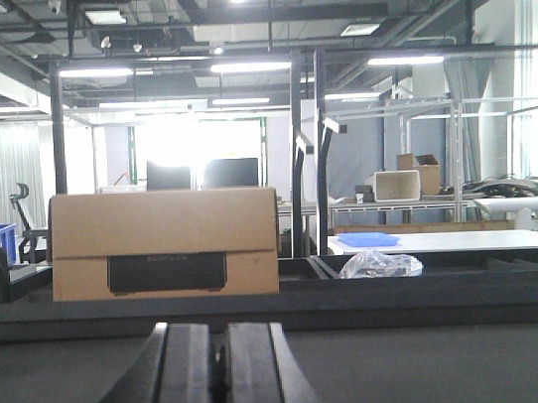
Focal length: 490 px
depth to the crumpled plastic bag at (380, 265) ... 1.71 m
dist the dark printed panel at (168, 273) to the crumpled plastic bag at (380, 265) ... 0.99 m
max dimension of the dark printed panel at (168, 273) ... 0.24 m
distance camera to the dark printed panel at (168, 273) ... 1.00 m
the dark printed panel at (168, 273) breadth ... 0.07 m
